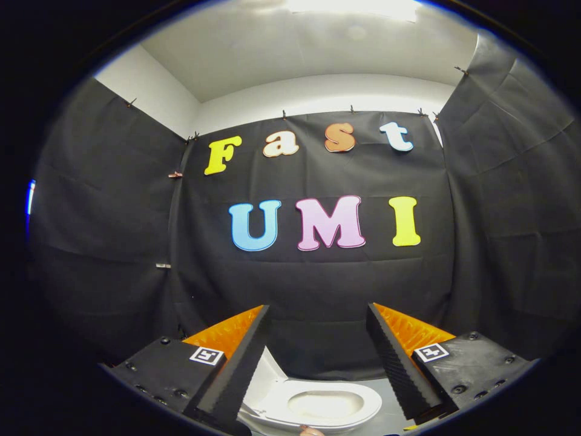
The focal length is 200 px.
the spot at pixel 300,163 z-depth:
1.21 meters
farther of the spot at pixel 229,263 and the spot at pixel 176,230:
the spot at pixel 176,230
sensor-to-spot at pixel 318,112 distance:
1.40 meters
the spot at pixel 176,230 distance from the spot at pixel 318,112:
1.49 meters
the spot at pixel 320,120 depth estimate:
1.32 meters
the spot at pixel 309,166 camera depth:
1.19 meters
distance from camera to the spot at pixel 312,125:
1.31 meters
